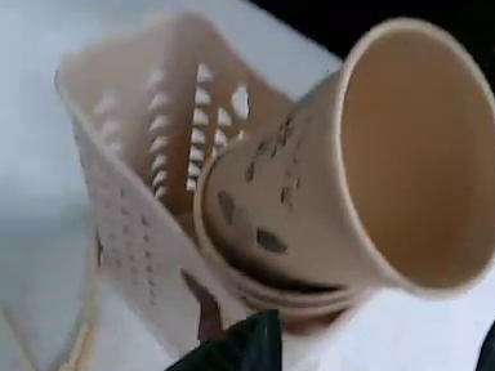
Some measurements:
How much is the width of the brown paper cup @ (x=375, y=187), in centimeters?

9 centimetres.

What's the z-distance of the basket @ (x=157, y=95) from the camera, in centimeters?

28 centimetres.

